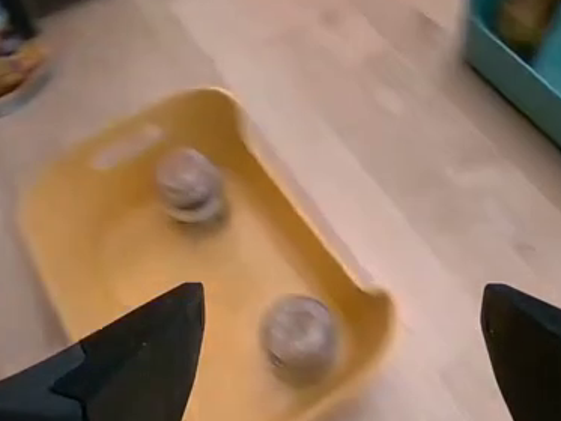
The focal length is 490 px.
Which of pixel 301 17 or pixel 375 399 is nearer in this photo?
pixel 375 399

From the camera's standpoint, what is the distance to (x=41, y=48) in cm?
20.1

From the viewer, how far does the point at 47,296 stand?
33.5 centimetres

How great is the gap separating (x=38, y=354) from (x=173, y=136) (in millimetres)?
165

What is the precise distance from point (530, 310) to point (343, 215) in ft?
0.850

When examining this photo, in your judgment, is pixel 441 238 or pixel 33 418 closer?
pixel 33 418

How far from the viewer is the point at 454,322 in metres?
0.304

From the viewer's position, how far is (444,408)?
281mm

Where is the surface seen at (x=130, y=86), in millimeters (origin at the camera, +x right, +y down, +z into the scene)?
(-127, -105, 420)

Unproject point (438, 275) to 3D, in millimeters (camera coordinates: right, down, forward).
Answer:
(105, 43, 319)

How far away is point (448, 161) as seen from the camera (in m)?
0.360

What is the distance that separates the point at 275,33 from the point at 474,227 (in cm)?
24.1

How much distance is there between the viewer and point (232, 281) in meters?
0.326

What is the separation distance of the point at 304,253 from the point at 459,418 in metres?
0.135

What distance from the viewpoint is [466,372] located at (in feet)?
0.948

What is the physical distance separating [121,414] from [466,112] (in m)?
0.370

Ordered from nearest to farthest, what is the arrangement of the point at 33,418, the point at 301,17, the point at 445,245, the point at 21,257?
the point at 33,418, the point at 445,245, the point at 21,257, the point at 301,17

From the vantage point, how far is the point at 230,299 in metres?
0.320

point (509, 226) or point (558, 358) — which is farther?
point (509, 226)

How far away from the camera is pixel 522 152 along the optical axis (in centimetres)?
35.8

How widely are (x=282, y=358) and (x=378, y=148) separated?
18.8 cm

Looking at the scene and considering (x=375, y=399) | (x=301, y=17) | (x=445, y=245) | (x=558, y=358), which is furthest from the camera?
(x=301, y=17)

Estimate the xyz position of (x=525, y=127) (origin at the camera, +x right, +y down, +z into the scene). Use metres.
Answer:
(0.189, -0.064, 0.369)
